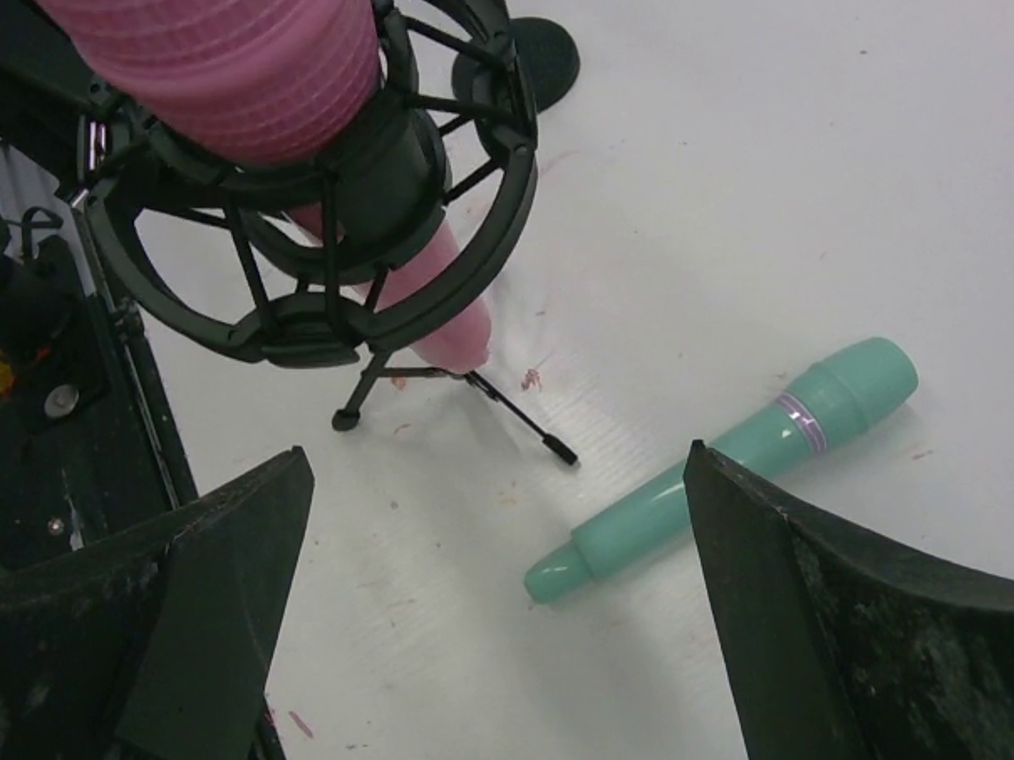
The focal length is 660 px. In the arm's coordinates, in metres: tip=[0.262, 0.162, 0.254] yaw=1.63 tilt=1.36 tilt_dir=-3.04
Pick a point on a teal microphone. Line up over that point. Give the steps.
Teal microphone: at (857, 386)
Where the gripper would land: (602, 613)
Error right in the picture ≈ 0.142 m
Error up in the picture ≈ 0.100 m
Picture right, in the arm's axes = (cos(yaw), sin(yaw)) = (cos(1.63), sin(1.63)) = (-0.059, 0.998)
Picture up, in the arm's axes = (-sin(yaw), cos(yaw)) = (-0.998, -0.059)
Move = error right * picture right + error up * picture up = 0.142 * (-0.059, 0.998) + 0.100 * (-0.998, -0.059) = (-0.108, 0.136) m
New position = tip + move = (0.262, 0.162) + (-0.108, 0.136) = (0.154, 0.298) m
Length of the move = sqrt((-0.108)^2 + 0.136^2) = 0.174 m
Lined up before the move (within 0.02 m)? 0.174 >= 0.02, so no
